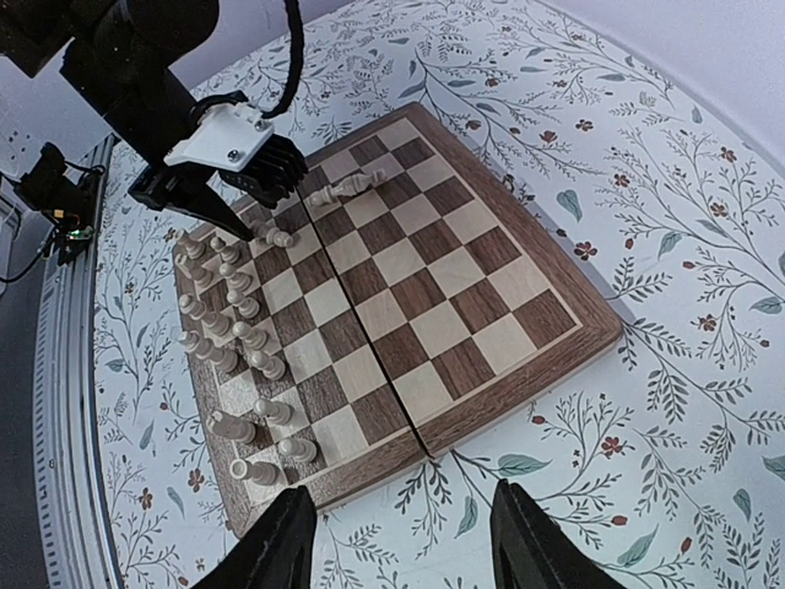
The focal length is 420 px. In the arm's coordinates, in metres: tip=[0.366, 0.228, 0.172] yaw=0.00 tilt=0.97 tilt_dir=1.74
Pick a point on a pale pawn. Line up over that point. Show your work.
Pale pawn: pixel (254, 336)
Where the gripper would land: (463, 502)
Gap right in the picture ≈ -0.138 m
Gap up in the picture ≈ 0.116 m
Picture right, in the arm's axes = (cos(yaw), sin(yaw)) = (cos(0.00), sin(0.00)) = (1.000, 0.000)
Picture up, in the arm's axes = (-sin(yaw), cos(yaw)) = (0.000, 1.000)
Move = gap right · picture right + gap up · picture up = -0.138 · (1.000, 0.000) + 0.116 · (0.000, 1.000) = (-0.138, 0.116) m
Goal = tip + move = (0.366, 0.228) + (-0.138, 0.116) = (0.228, 0.344) m
Length of the move = √((-0.138)² + 0.116²) = 0.180 m
Lined up before moving (within 0.02 m)? 0.180 ≥ 0.02, so no
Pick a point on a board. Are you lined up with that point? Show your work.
Board: pixel (423, 307)
Where the gripper would land: (463, 502)
Gap right in the picture ≈ -0.014 m
Gap up in the picture ≈ 0.125 m
Picture right, in the arm's axes = (cos(yaw), sin(yaw)) = (cos(0.00), sin(0.00)) = (1.000, 0.000)
Picture up, in the arm's axes = (-sin(yaw), cos(yaw)) = (0.000, 1.000)
Move = gap right · picture right + gap up · picture up = -0.014 · (1.000, 0.000) + 0.125 · (0.000, 1.000) = (-0.014, 0.125) m
Goal = tip + move = (0.366, 0.228) + (-0.014, 0.125) = (0.352, 0.353) m
Length of the move = √((-0.014)² + 0.125²) = 0.126 m
Lined up (within 0.02 m)? 0.126 ≥ 0.02, so no
